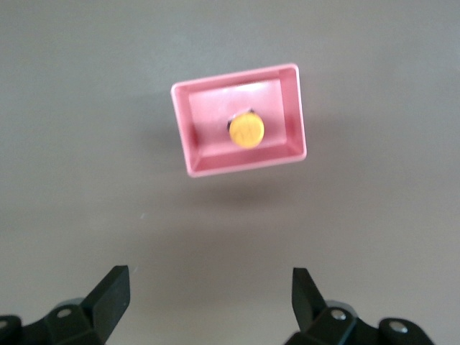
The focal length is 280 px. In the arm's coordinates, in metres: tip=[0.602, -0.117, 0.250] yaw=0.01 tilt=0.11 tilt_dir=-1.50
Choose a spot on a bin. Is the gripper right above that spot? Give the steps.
Bin: at (244, 162)
Spot straight below the gripper: (221, 175)
Error right in the image ≈ 0.031 m
Error up in the image ≈ 0.029 m
Image right, in the arm's axes = (cos(yaw), sin(yaw)) = (cos(0.01), sin(0.01)) = (1.000, 0.010)
Image up, in the arm's axes = (-sin(yaw), cos(yaw)) = (-0.010, 1.000)
Move = error right · image right + error up · image up = 0.031 · (1.000, 0.010) + 0.029 · (-0.010, 1.000) = (0.031, 0.029) m
Target = tip + move = (0.602, -0.117) + (0.031, 0.029) = (0.633, -0.088) m
Distance to move = √(0.031² + 0.029²) = 0.042 m
Lined up (within 0.02 m)? 0.042 ≥ 0.02, so no
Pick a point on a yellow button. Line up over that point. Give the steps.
Yellow button: at (247, 131)
Spot straight below the gripper: (221, 175)
Error right in the image ≈ 0.033 m
Error up in the image ≈ 0.070 m
Image right, in the arm's axes = (cos(yaw), sin(yaw)) = (cos(0.01), sin(0.01)) = (1.000, 0.010)
Image up, in the arm's axes = (-sin(yaw), cos(yaw)) = (-0.010, 1.000)
Move = error right · image right + error up · image up = 0.033 · (1.000, 0.010) + 0.070 · (-0.010, 1.000) = (0.032, 0.070) m
Target = tip + move = (0.602, -0.117) + (0.032, 0.070) = (0.634, -0.047) m
Distance to move = √(0.032² + 0.070²) = 0.077 m
Lined up to begin with (within 0.02 m)? 0.077 ≥ 0.02, so no
